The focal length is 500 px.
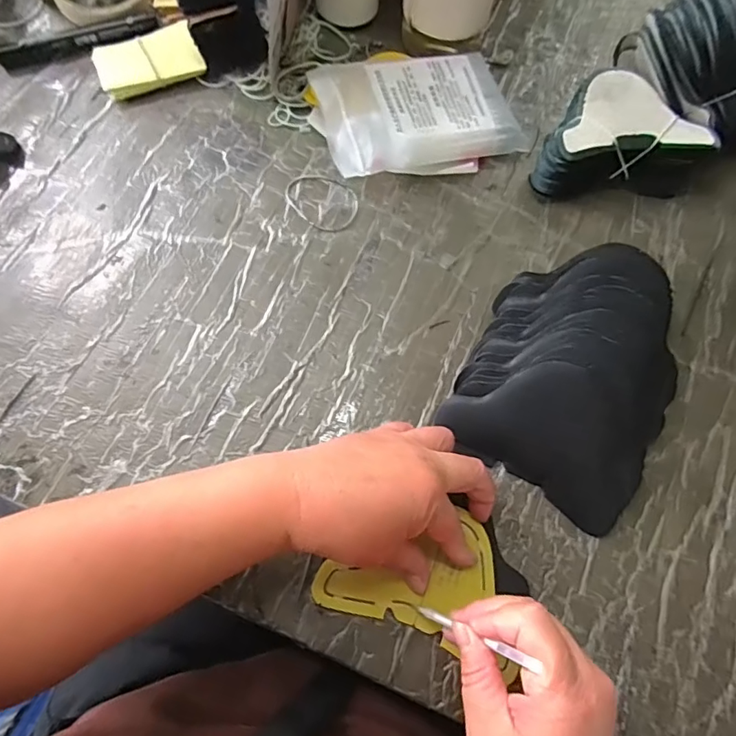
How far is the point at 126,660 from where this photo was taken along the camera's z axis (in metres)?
0.352

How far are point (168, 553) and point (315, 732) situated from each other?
148mm

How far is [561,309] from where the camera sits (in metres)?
0.370

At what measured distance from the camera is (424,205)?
0.439 meters

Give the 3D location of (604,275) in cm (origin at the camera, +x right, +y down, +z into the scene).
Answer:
(17.3, -6.8, 36.8)

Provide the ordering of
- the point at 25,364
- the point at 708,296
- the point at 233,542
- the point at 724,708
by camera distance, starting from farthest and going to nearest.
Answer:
the point at 708,296
the point at 25,364
the point at 724,708
the point at 233,542

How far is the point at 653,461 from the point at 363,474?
0.768ft

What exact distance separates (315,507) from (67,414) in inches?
8.43

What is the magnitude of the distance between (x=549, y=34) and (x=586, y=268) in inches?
11.76

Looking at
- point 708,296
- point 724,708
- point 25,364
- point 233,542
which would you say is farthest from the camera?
point 708,296

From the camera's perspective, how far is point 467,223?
0.435 metres

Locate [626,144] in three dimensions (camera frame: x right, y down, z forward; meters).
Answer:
(0.217, -0.187, 0.421)

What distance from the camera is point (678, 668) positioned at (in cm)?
32.6

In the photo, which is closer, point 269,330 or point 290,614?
point 290,614

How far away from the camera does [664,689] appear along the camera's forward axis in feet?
1.058

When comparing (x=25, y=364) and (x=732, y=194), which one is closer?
(x=25, y=364)

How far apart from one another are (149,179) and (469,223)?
27.8 cm

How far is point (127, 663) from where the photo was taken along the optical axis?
1.151ft

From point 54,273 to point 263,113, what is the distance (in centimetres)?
22.8

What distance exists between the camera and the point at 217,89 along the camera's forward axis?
0.467 meters

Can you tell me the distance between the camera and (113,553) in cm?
24.5

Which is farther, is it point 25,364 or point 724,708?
point 25,364

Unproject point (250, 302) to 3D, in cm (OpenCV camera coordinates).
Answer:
(-9.4, -5.2, 40.2)
